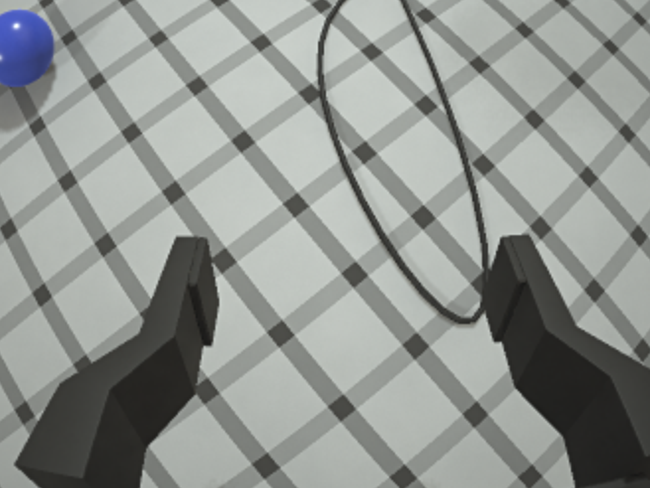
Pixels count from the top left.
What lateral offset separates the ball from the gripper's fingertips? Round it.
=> left 16 cm
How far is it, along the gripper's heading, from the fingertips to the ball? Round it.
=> 13 cm
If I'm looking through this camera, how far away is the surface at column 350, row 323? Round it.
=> 21 cm
